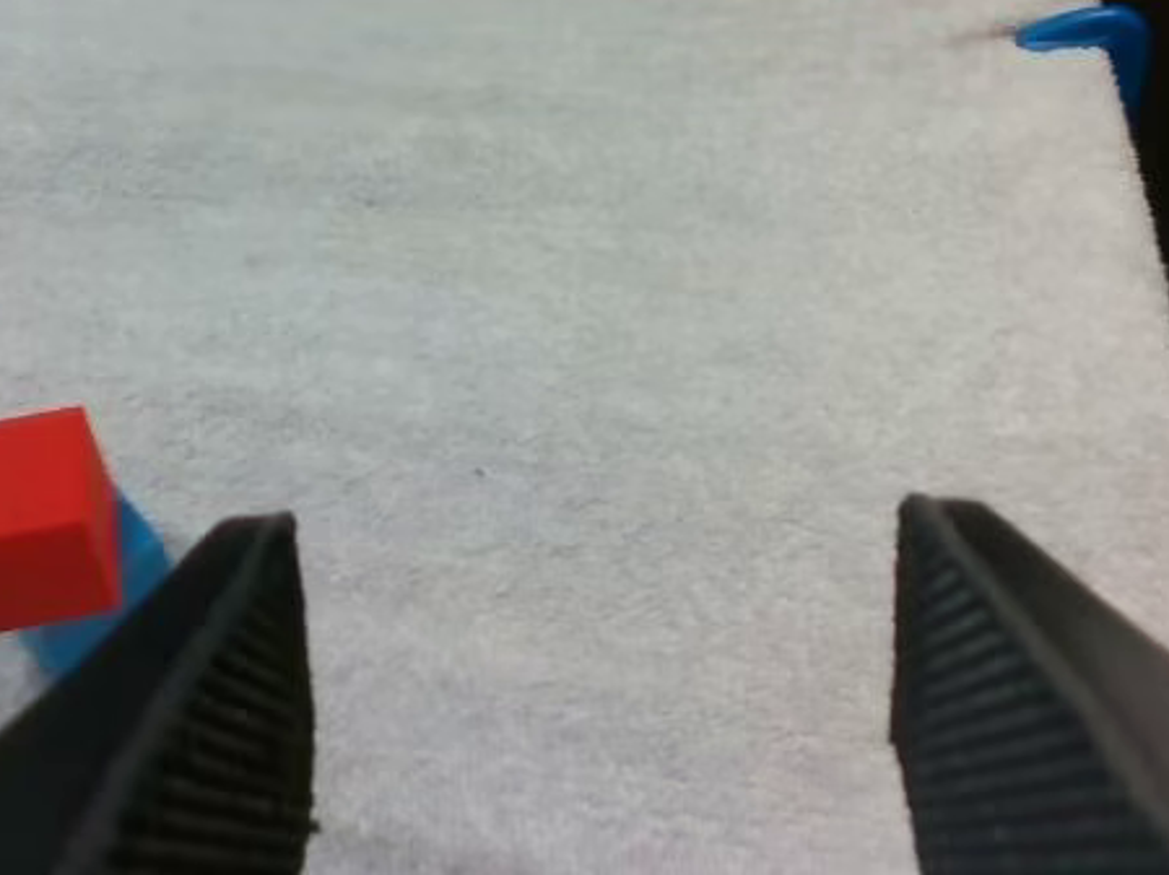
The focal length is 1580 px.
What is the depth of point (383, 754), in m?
0.404
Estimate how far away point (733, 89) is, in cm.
63.3
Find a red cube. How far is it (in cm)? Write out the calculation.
Pixel: (22, 517)
Edges: (3, 420), (38, 625)
Apparent size = sqrt((38 - 3)**2 + (625 - 420)**2) = 208 px
True size ~ 5.1 cm
Distance = focal length * true size / apparent size = 1580 * 5.1 / 208 = 38.7 cm
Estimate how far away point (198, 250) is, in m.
0.561
